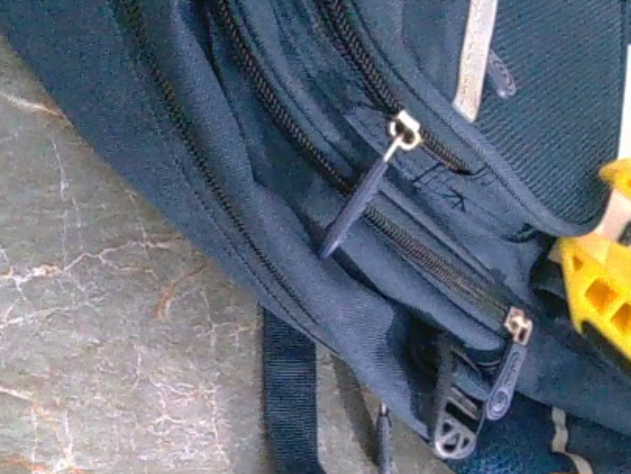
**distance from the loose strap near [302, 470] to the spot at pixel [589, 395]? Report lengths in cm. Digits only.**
12.7

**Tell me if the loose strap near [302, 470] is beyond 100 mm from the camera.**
yes

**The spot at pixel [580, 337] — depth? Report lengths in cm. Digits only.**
24.4

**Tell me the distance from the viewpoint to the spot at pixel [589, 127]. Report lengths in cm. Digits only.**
21.8

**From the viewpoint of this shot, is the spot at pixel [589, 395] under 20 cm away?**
no

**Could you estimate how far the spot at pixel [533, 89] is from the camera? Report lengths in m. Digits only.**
0.200

